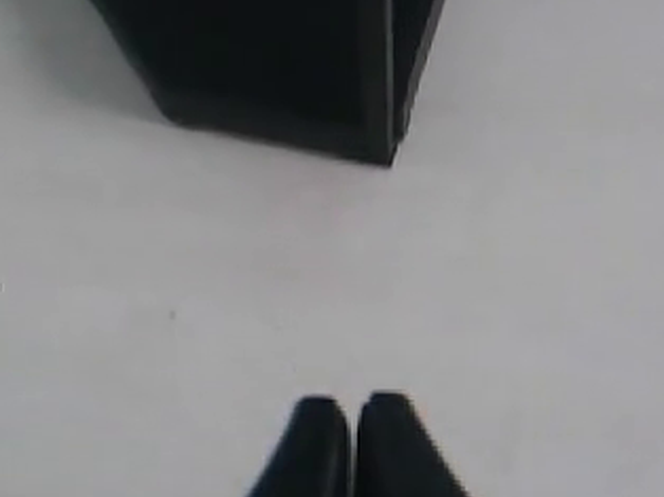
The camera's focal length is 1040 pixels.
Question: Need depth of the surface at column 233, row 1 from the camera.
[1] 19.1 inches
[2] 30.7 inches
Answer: 1

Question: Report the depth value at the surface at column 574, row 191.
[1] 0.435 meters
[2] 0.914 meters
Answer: 1

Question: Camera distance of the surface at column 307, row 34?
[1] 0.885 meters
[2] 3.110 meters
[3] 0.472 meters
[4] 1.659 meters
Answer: 3

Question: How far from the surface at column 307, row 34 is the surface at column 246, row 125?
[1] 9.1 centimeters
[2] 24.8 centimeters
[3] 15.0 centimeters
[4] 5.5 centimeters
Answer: 4

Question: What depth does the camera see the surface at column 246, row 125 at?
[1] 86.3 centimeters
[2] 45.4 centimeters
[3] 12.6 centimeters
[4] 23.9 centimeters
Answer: 2

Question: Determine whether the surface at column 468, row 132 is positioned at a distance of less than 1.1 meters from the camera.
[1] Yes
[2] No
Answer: 1

